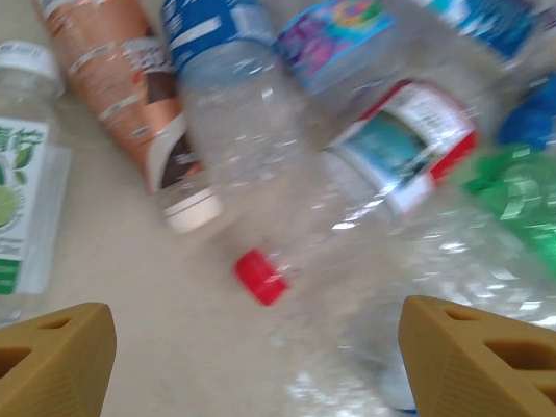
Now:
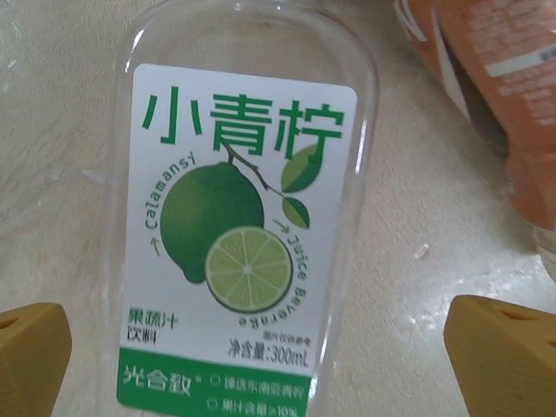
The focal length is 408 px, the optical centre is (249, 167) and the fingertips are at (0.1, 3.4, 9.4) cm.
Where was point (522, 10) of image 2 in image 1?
[98, 94]
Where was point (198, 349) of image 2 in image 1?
out of view
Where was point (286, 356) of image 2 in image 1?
[10, 250]
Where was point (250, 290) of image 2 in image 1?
out of view
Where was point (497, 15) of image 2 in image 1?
[92, 96]
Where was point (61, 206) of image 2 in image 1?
out of view
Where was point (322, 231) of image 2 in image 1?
[31, 185]
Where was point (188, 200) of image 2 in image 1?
out of view
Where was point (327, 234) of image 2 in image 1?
[33, 187]
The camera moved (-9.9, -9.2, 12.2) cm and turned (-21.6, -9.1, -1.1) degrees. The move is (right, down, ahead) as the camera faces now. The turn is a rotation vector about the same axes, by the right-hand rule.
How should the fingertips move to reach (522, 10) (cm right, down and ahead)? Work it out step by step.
Same point in image 1: (98, 94)
Lens distortion: small
With the camera's turn undone = (98, 94) rotated by (21.6, 9.1, 1.1) degrees = (155, -80)
Parallax in x = 155 - 522 = -367 px
Pixels from centre = 155 - 249 = -94 px
Depth = (focal length × move right - pixels from centre × move ahead) / parallax = (408 × (-9.9) - (-94) × 12.2) / (-367) = (-4039.2 - (-1146.8)) / (-367) = -2892.4 / (-367) = 7.9 cm
Right of the camera = (x - centre x) × depth / focal length = (522 - 249) × 7.9 / 408 = 5.3 cm
Down from the camera = (y - centre y) × depth / focal length = (10 - 167) × 7.9 / 408 = -3.0 cm
From the fingertips = (right, down, depth) - fingertips = (5.3, -3.0, 7.9) - (0.1, 3.4, 9.4) = (5.2, -6.4, -1.5) cm
Is that point where the fingertips would close? no
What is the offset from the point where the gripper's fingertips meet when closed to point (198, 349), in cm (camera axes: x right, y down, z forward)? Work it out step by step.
Same point in image 1: out of view, so can't triangulate
Depth ≈ 10.6 cm
Right of the camera = (x - centre x) × depth / focal length = (198 - 249) × 10.6 / 408 = -1.3 cm
Down from the camera = (y - centre y) × depth / focal length = (349 - 167) × 10.6 / 408 = 4.7 cm
From the fingertips = (right, down, depth) - fingertips = (-1.3, 4.7, 10.6) - (0.1, 3.4, 9.4) = (-1.4, 1.3, 1.2) cm
Is that point where the fingertips would close? maybe
